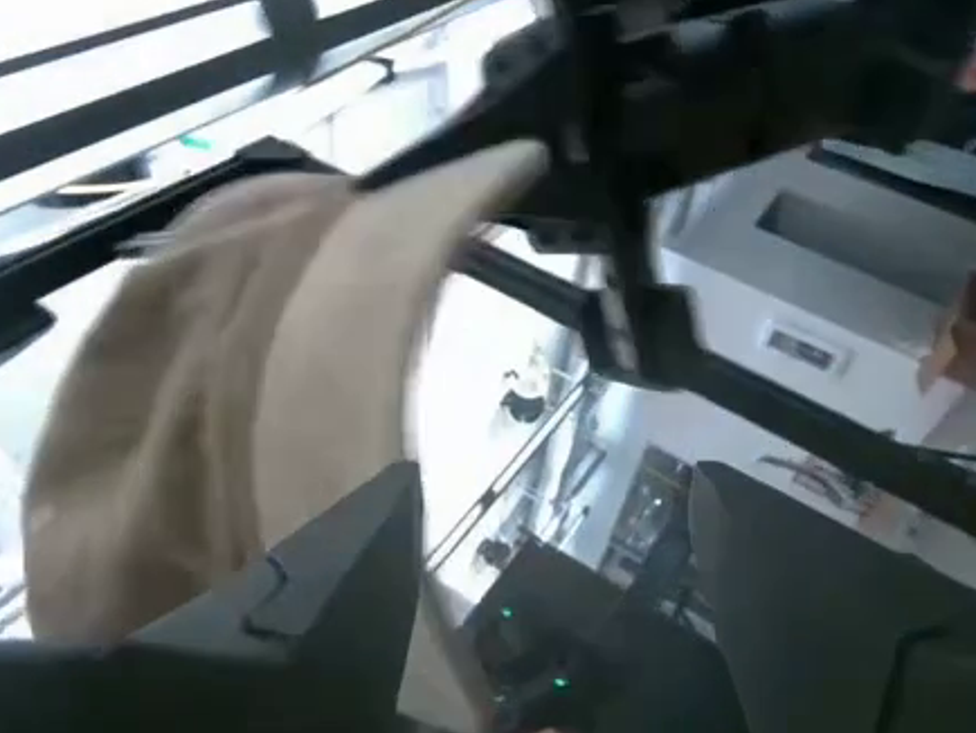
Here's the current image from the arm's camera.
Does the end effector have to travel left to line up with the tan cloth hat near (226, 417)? yes
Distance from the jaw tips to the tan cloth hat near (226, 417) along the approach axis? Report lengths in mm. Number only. 72
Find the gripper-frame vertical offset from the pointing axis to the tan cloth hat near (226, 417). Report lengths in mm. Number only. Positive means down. 20
